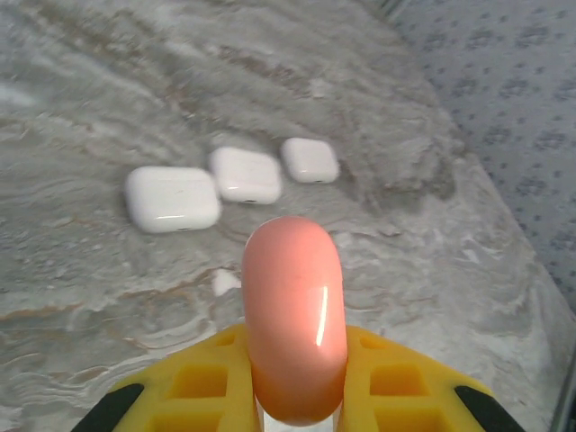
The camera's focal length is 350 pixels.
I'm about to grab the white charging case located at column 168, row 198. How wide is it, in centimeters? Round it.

6 centimeters.

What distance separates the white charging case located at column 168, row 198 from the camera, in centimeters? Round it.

22 centimeters.

